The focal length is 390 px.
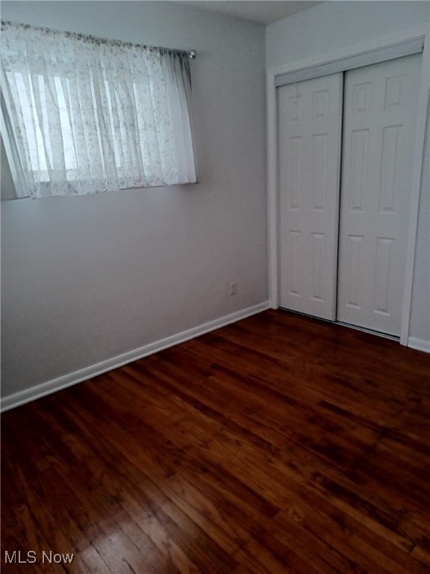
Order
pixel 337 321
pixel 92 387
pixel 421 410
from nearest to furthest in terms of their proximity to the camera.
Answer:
pixel 421 410
pixel 92 387
pixel 337 321

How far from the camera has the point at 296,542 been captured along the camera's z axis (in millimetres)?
1478

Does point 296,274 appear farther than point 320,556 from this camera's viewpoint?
Yes

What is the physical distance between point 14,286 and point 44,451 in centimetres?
96

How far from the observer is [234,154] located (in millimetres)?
3320

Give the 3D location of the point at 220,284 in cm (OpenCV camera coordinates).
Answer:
(5, -2, 347)

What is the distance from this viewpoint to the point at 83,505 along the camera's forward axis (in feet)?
5.61

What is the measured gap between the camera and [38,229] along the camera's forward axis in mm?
2387

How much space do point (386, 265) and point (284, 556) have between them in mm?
2212

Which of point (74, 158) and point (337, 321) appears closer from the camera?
point (74, 158)

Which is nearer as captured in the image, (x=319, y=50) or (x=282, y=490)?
(x=282, y=490)

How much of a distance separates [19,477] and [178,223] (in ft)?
6.40

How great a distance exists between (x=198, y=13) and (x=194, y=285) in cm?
203

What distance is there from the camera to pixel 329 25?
2863mm

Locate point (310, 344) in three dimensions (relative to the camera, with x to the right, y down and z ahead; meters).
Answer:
(0.76, 0.46, 3.08)

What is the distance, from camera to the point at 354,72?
113 inches

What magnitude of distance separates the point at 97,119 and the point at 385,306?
8.11ft

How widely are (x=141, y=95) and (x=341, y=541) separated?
268cm

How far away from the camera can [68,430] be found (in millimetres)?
2223

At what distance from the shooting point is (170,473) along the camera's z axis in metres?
1.86

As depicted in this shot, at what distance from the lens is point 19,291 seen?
7.77ft

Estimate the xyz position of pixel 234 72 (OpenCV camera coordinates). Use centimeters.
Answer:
(15, -174, 317)

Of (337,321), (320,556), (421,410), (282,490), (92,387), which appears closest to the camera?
(320,556)
